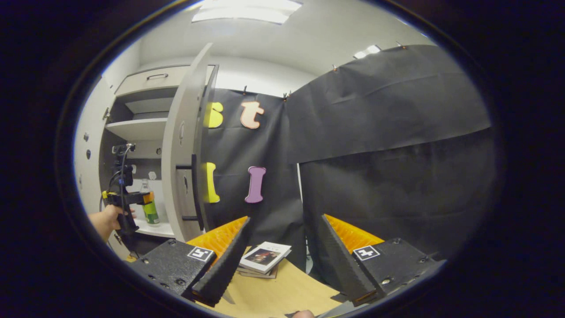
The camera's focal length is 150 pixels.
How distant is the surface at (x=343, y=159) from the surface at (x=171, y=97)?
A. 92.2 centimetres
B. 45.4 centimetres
A
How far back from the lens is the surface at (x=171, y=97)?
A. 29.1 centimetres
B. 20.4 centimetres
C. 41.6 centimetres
C
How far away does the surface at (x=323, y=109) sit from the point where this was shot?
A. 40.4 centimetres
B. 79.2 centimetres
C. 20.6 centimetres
B
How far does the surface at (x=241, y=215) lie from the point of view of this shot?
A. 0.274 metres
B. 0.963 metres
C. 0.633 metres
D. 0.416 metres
B
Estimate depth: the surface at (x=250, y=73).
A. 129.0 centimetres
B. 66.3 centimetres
A
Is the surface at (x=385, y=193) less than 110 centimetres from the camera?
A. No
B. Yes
B
